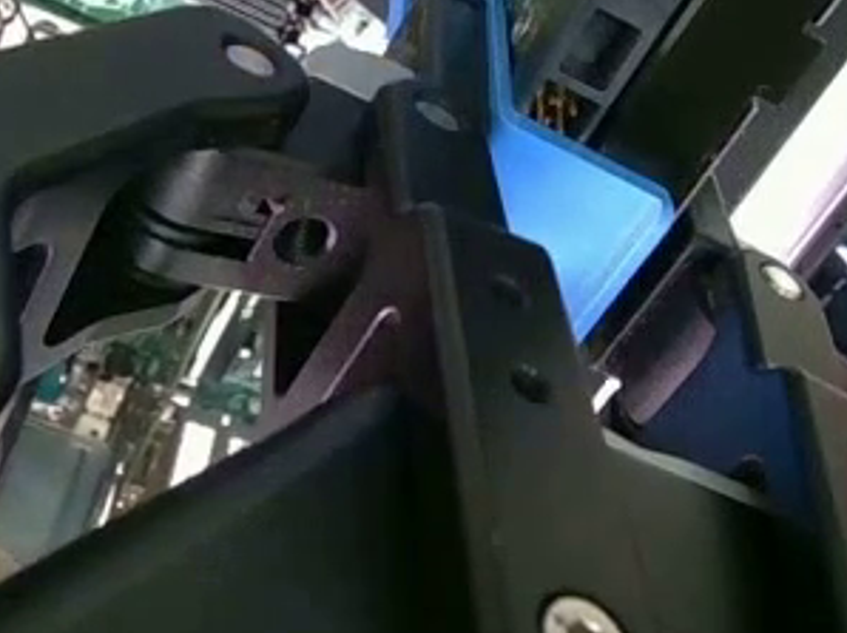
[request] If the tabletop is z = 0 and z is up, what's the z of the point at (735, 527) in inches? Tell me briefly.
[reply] Its height is 12.9 inches.
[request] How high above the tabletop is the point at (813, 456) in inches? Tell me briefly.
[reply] It's 12.7 inches up.
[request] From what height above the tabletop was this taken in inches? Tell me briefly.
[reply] It's 15.4 inches up.
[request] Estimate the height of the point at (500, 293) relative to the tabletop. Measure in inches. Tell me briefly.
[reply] It's 12.4 inches up.
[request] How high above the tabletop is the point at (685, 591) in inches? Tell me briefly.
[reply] It's 13.2 inches up.
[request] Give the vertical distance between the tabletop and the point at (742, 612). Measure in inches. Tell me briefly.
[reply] Its height is 13.3 inches.
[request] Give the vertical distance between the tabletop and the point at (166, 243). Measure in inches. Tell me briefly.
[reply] Its height is 12.0 inches.
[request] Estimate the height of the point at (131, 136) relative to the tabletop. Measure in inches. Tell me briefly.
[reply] Its height is 12.1 inches.
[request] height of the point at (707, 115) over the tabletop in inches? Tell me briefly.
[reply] It's 10.7 inches up.
